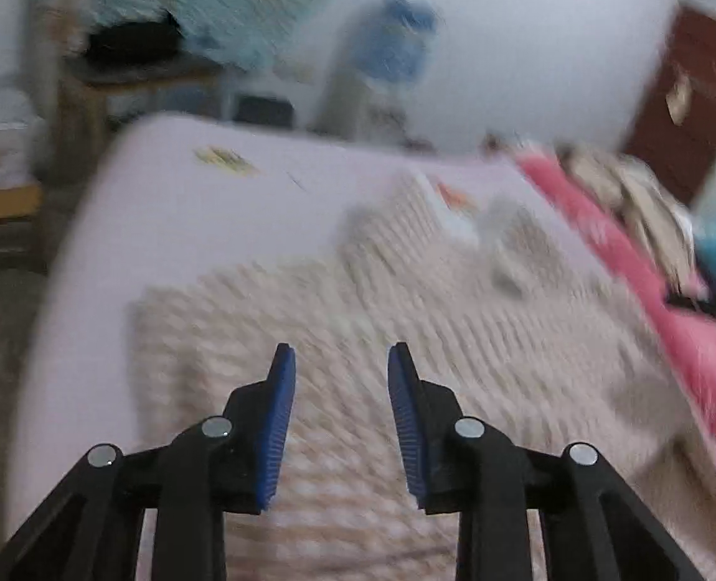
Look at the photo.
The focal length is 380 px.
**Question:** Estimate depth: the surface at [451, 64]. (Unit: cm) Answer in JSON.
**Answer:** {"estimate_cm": 153.5}

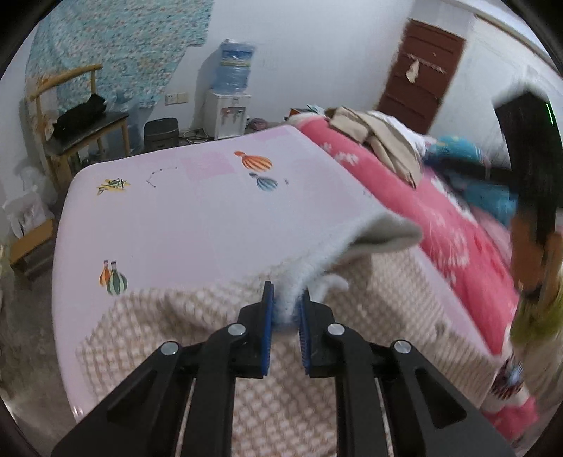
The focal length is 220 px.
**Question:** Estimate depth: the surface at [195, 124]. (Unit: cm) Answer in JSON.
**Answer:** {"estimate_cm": 145.9}

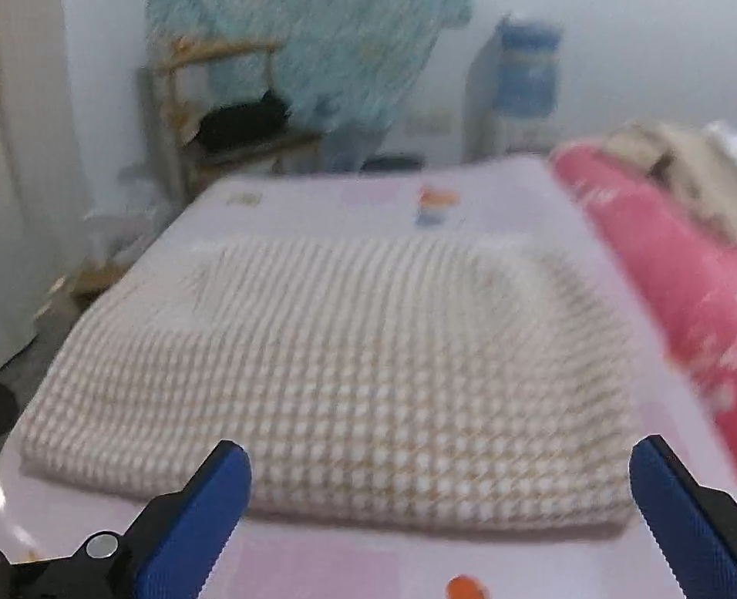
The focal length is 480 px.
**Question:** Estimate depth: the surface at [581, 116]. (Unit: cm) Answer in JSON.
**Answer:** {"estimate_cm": 168.9}

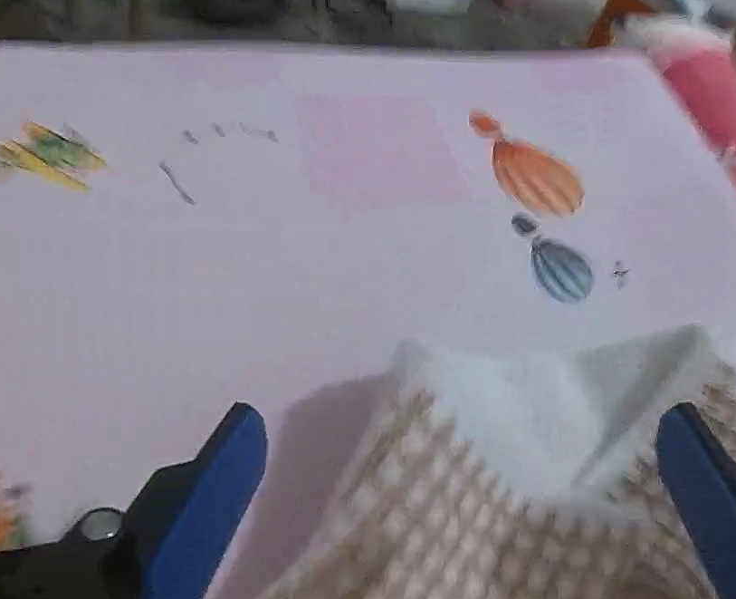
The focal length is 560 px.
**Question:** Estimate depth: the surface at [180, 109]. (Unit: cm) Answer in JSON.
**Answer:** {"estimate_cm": 29.9}

